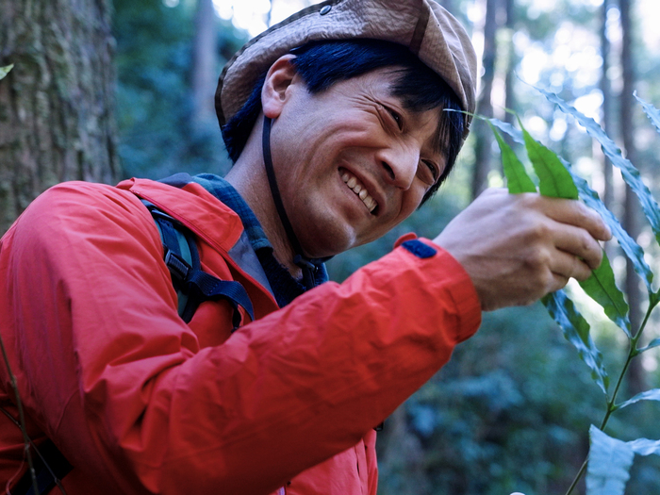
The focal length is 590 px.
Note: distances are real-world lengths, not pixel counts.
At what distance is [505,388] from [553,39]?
20.2m

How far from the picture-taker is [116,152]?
104 inches

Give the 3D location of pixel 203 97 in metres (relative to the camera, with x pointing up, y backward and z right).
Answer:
(3.02, -12.06, -2.55)

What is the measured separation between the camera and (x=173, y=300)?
113 centimetres

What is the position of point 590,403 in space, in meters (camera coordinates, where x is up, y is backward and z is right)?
(-2.55, -9.39, 4.27)

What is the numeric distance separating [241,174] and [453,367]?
23.4 ft

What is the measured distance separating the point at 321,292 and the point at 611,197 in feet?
55.1

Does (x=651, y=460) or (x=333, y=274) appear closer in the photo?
(x=333, y=274)

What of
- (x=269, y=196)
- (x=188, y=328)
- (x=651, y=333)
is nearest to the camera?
(x=188, y=328)

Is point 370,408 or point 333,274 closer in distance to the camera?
point 370,408

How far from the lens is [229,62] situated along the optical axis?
2.06 metres

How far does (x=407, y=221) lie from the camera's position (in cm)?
862

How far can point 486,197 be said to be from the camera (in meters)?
0.98

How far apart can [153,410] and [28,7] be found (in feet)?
6.78

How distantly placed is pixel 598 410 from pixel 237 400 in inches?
395

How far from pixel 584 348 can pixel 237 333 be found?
659 millimetres

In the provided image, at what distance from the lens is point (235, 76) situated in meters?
1.99

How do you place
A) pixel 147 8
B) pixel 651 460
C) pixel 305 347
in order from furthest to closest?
pixel 147 8, pixel 651 460, pixel 305 347

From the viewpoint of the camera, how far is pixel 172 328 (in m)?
0.94

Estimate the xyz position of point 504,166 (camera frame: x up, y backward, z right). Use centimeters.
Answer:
(13, -94, 29)

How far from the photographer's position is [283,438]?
821mm

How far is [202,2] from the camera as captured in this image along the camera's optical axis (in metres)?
13.4
